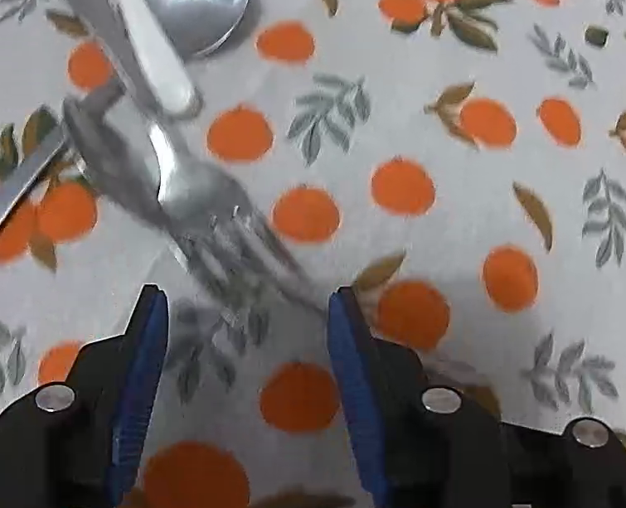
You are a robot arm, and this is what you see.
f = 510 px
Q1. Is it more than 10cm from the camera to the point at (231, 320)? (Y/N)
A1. Y

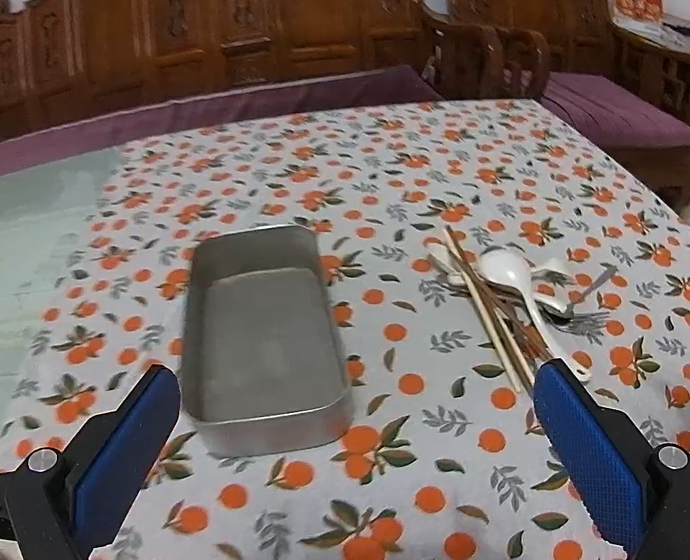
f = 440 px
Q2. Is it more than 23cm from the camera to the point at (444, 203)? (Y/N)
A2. Y

